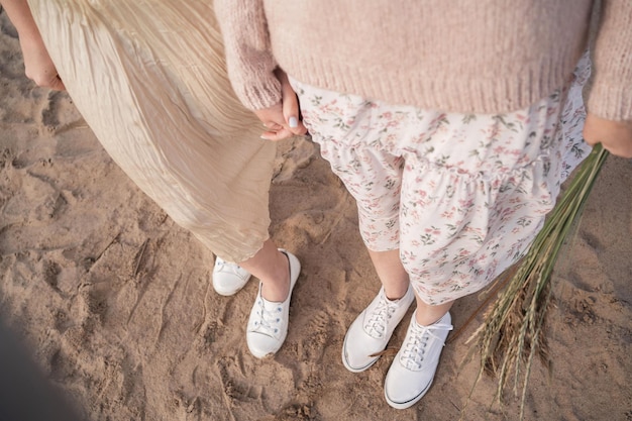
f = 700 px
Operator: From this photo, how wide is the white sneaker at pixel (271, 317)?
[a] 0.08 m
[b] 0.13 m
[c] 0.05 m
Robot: [a] 0.08 m
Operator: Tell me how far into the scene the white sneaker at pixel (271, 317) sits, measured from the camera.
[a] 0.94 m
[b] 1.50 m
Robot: [b] 1.50 m
